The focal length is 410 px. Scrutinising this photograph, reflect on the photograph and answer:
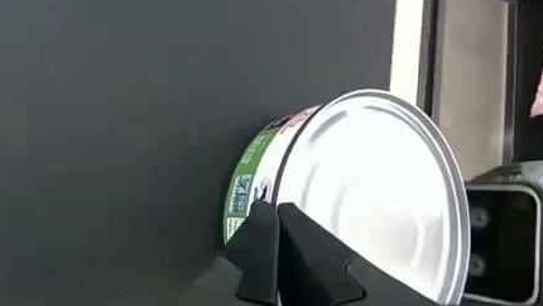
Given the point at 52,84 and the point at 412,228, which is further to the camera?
the point at 412,228

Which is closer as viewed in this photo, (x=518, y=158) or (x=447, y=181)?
(x=447, y=181)

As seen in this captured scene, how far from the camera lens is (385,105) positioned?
0.136 m

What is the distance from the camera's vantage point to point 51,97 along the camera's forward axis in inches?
4.13

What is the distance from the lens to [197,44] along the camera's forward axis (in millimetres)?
133

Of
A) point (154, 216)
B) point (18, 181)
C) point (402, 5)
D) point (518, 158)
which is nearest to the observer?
point (18, 181)

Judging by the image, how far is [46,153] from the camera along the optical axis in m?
0.103

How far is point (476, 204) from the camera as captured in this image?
0.165 metres

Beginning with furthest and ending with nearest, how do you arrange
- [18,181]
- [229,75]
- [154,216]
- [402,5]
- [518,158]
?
[518,158], [402,5], [229,75], [154,216], [18,181]

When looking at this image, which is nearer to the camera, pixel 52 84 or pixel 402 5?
pixel 52 84

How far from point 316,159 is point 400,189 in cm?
3.6

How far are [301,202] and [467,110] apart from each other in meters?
1.621

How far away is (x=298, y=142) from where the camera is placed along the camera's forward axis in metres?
0.118

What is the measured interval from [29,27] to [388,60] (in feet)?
0.481

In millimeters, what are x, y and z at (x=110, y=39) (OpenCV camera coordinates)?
(-47, -33, 116)

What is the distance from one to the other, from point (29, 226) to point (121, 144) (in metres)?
0.033

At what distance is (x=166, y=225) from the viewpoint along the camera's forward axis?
12.1 centimetres

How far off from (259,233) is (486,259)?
11.3 cm

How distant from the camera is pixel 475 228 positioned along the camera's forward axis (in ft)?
0.539

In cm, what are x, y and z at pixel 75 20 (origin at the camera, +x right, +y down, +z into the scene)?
(-5.5, -3.7, 11.1)

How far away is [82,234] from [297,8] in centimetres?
11.3

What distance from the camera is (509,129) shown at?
67.57 inches

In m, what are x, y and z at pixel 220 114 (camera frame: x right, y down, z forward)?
(-0.017, -0.013, 0.136)
